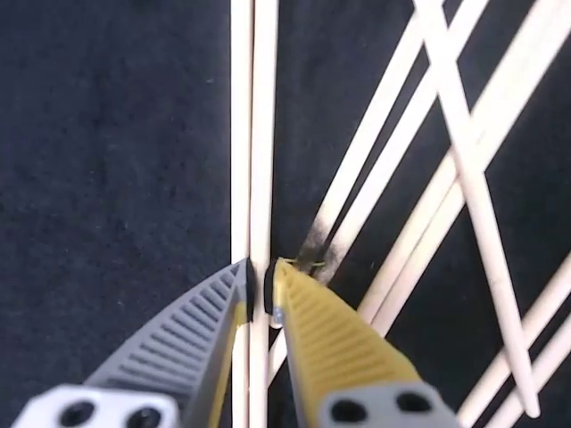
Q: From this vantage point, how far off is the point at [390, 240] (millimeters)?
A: Approximately 129 mm.
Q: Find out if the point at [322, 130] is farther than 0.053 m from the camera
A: Yes
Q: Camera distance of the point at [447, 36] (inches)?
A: About 4.3 in from the camera.
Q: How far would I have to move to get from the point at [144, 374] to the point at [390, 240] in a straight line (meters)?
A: My estimate is 0.081 m.
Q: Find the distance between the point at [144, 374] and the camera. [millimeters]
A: Somewhere near 84 mm.
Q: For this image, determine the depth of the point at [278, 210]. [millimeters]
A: Approximately 133 mm.
